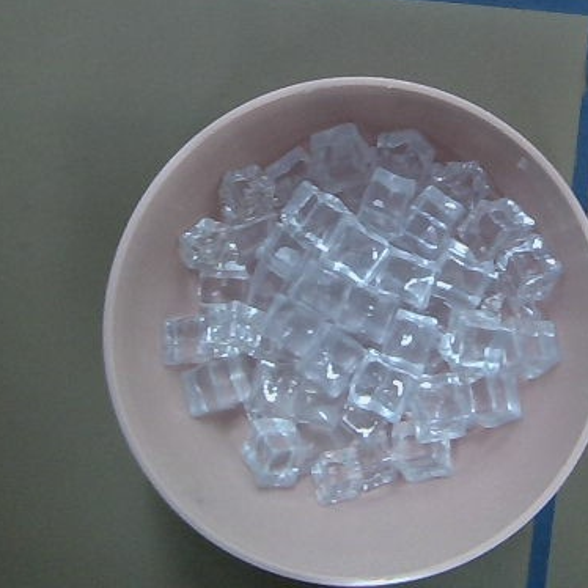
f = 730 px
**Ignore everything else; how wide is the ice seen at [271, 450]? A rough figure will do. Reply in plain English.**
About 0.03 m across.

